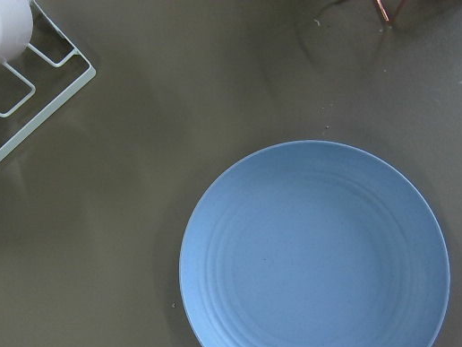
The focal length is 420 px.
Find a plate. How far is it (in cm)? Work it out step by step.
Pixel: (315, 273)
Endpoints: (179, 274), (449, 274)
Span in the image = 449 - 179 = 270 px
Actual span ~ 22.8 cm
Depth = focal length * actual span / span in the image = 420 * 22.8 / 270 = 35.5 cm
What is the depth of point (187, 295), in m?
0.366
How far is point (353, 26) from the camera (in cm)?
40.6
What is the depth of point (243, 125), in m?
0.405
